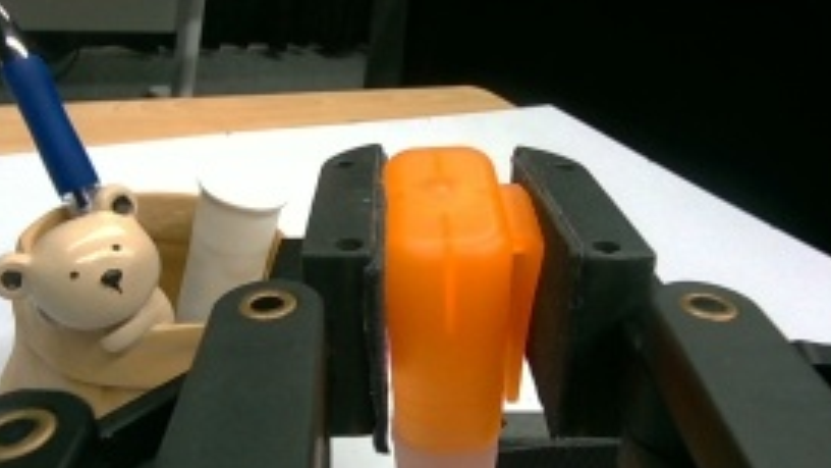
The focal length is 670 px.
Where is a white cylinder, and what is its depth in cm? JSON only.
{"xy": [236, 215], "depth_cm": 18.9}
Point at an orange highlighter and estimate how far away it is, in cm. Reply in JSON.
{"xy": [465, 243], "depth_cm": 8.8}
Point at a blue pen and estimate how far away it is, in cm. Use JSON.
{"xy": [25, 71], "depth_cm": 18.1}
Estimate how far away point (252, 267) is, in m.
0.201
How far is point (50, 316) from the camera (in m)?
0.150
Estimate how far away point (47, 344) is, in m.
0.163
